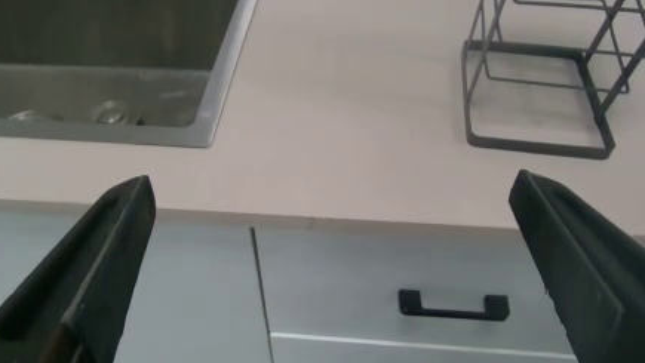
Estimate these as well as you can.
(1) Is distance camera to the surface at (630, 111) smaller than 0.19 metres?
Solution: no
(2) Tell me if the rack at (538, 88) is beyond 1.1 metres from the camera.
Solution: no
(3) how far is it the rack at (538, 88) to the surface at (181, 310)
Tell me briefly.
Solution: Somewhere around 0.412 metres.
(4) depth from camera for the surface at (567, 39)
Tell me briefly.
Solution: 0.505 metres.
